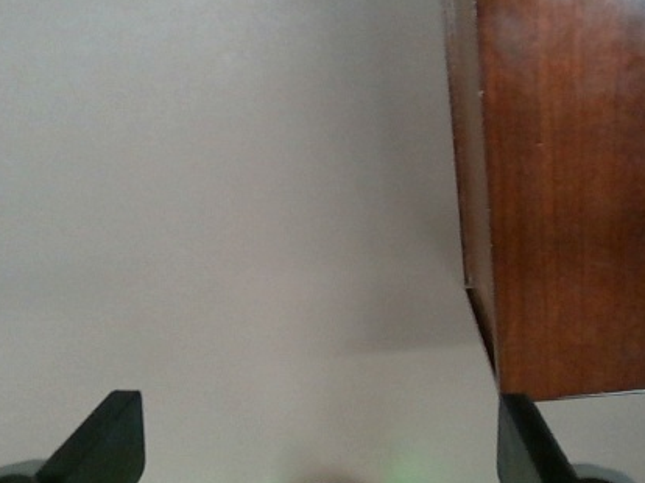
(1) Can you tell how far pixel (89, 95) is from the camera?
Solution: Looking through the camera, pixel (89, 95) is about 62.7 centimeters away.
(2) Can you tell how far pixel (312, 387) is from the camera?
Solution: Looking through the camera, pixel (312, 387) is about 70.8 centimeters away.
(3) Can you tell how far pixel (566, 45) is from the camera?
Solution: Looking through the camera, pixel (566, 45) is about 36.9 centimeters away.
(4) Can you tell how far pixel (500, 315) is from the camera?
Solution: Looking through the camera, pixel (500, 315) is about 43.0 centimeters away.
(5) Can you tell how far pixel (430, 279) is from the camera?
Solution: Looking through the camera, pixel (430, 279) is about 65.3 centimeters away.
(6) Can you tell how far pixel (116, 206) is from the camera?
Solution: Looking through the camera, pixel (116, 206) is about 66.3 centimeters away.
